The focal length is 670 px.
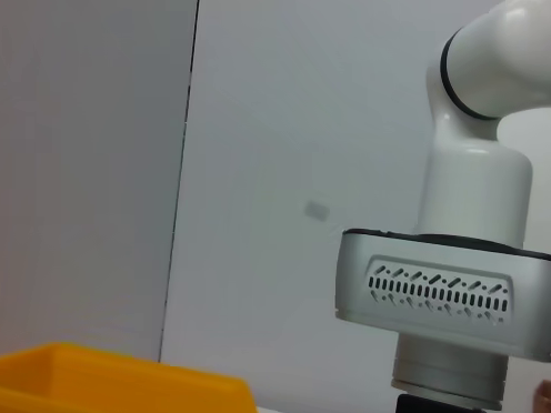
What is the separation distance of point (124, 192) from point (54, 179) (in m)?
0.140

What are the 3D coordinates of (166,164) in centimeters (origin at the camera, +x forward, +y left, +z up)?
(90.4, 14.7, 5.6)

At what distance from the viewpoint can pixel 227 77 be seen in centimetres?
93.0

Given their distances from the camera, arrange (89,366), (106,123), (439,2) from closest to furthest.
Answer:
(89,366) < (106,123) < (439,2)

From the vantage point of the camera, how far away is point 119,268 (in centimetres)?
81.3

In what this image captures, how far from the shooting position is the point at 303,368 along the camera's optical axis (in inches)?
35.10

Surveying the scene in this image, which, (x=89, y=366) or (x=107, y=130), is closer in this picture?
(x=89, y=366)

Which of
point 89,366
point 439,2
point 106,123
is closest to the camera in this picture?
point 89,366

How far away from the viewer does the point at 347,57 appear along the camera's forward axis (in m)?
0.884

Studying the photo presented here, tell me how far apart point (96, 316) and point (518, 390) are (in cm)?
223.5

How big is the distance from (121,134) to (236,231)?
0.220 metres

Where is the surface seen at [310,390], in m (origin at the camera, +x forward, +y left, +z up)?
(0.888, -0.046, -0.241)

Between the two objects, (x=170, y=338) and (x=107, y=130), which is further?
(x=170, y=338)

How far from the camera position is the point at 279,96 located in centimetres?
90.9

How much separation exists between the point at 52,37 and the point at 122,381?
0.330 metres

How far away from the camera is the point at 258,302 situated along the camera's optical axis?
2.993 ft

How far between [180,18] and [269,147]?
206mm

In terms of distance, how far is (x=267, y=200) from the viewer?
0.911 metres

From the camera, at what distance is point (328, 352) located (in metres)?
0.883

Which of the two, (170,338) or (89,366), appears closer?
(89,366)

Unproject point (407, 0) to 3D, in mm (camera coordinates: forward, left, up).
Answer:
(865, -166, 261)

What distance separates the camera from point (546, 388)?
2.564 meters

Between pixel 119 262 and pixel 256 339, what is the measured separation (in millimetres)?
221
